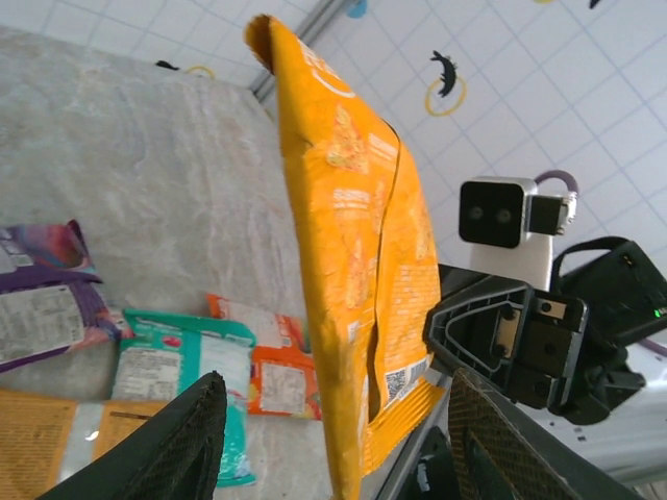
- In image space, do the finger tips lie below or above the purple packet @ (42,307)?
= below
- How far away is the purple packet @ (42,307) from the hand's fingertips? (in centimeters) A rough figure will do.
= 30
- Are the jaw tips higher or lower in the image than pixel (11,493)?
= higher
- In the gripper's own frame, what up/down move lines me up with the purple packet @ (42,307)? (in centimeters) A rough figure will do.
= 10 down
